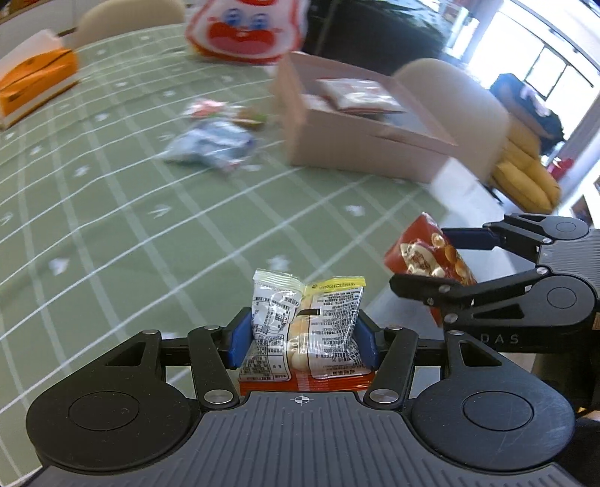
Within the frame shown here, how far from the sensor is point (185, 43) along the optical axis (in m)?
0.435

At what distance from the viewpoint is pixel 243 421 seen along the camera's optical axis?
0.052 m

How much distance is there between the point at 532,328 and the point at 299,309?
0.117 metres

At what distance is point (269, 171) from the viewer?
10.59 inches

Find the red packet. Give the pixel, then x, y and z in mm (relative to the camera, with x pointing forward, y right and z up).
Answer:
[428,259], at (187, 91, -8)

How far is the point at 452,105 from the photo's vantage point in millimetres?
622

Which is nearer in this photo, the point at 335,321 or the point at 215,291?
the point at 335,321

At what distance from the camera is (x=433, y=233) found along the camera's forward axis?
0.196m

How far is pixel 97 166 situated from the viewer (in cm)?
21.7

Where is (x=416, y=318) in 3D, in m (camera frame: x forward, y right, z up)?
(0.217, 0.097, -0.060)

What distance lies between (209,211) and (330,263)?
108 millimetres

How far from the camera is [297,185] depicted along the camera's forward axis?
0.266m

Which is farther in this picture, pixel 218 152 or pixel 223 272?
pixel 218 152

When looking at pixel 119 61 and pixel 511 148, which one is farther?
pixel 511 148

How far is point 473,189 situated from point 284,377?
15.95 inches

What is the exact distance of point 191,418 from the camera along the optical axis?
5.1 cm

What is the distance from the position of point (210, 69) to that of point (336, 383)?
0.482 m

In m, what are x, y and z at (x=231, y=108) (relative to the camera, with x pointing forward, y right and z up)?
(0.321, -0.090, 0.179)

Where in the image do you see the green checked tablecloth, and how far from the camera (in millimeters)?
[150, 210], 208 millimeters
